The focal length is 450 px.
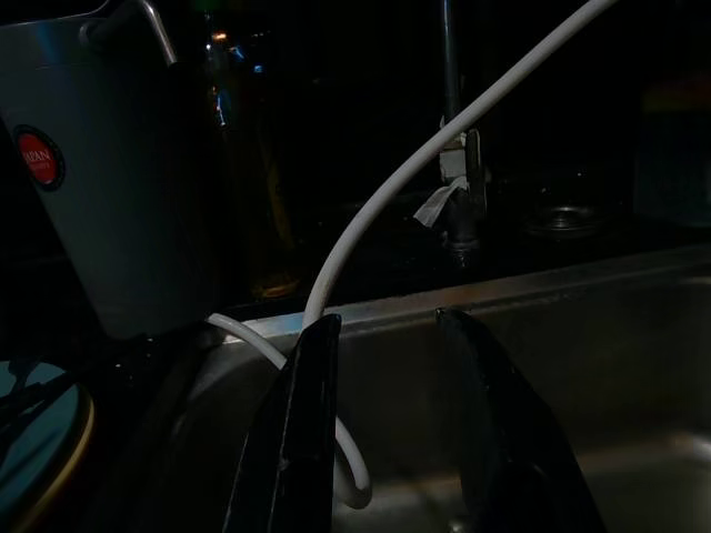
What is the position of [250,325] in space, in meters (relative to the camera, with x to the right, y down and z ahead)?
(-0.096, 0.065, 0.420)

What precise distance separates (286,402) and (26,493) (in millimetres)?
204

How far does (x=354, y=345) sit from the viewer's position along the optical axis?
0.413m

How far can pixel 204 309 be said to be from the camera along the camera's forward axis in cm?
41.1

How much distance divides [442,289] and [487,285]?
0.041m

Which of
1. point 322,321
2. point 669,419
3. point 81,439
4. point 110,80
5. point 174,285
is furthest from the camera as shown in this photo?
point 669,419

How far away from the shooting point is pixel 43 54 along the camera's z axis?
302 mm

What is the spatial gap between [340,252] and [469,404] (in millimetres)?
211

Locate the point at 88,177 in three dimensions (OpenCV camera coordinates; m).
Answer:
(-0.196, -0.059, 0.333)

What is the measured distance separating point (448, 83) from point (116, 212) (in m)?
0.300

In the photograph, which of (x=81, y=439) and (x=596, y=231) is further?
(x=596, y=231)

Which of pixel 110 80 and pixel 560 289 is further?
pixel 560 289

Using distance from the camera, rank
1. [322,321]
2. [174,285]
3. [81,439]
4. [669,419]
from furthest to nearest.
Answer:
[669,419]
[174,285]
[81,439]
[322,321]

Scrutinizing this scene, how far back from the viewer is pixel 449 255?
464mm

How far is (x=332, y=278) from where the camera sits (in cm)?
28.3

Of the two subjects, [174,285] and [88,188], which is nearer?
[88,188]

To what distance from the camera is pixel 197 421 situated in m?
0.346

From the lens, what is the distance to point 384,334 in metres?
0.414

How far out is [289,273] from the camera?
1.455 ft

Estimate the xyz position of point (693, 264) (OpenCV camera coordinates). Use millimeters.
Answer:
(315, 8, 412)

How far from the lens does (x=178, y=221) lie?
37.6 centimetres

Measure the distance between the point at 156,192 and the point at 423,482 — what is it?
37.8cm

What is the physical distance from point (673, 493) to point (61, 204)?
0.594m
